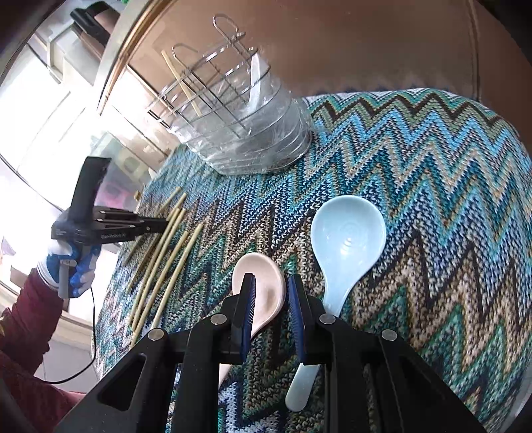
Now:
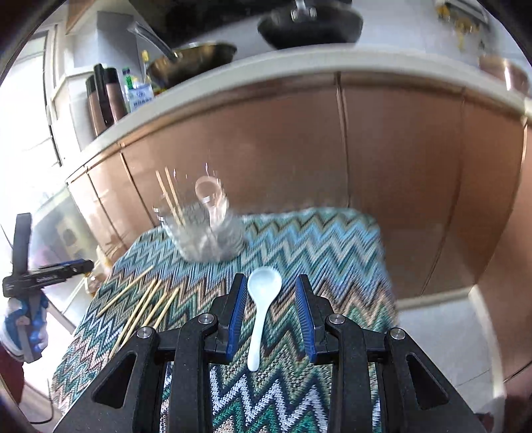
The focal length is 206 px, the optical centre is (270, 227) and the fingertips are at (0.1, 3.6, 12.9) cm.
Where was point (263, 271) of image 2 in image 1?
[347, 200]
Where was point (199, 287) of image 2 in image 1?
[230, 224]
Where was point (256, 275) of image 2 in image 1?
[330, 211]
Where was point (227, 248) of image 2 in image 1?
[277, 151]
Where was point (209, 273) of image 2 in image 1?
[248, 197]
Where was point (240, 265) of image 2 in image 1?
[302, 180]
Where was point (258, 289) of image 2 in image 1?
[331, 249]
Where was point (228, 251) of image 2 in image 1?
[279, 156]
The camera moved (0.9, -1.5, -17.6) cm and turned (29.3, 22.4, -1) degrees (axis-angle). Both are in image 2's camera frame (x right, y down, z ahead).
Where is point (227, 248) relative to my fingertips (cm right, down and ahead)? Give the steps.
In image 1: (277, 151)
Lens distortion: small
Corrected for the turn = (277, 151) rotated by (-29.3, -22.4, 1) degrees = (194, 259)
Parallax in x = 194 - 227 = -33 px
Pixels from centre = 194 - 270 = -76 px
Depth = (focal length * move right - pixels from centre * move ahead) / parallax = (206 * 0.9 - (-76) * (-17.6)) / (-33) = (185.4 - 1337.6) / (-33) = -1152.2 / (-33) = 34.9 cm
Right of the camera ~ -7.4 cm
Down from the camera ~ 3.7 cm
Offset = (right, down, depth) - fingertips = (-7.4, 3.7, 34.9) - (0.1, 3.6, 12.9) = (-7.5, 0.1, 22.0) cm
Would closing now pinch that exact spot? no
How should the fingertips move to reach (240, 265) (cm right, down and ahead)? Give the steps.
In image 1: (302, 180)
Lens distortion: too large to triangulate
Depth by eye ~ 35.0 cm
Right of the camera ~ -5.3 cm
Down from the camera ~ 6.7 cm
Offset = (right, down, depth) - fingertips = (-5.3, 6.7, 35.0) - (0.1, 3.6, 12.9) = (-5.4, 3.1, 22.1) cm
Would closing now pinch that exact spot? no
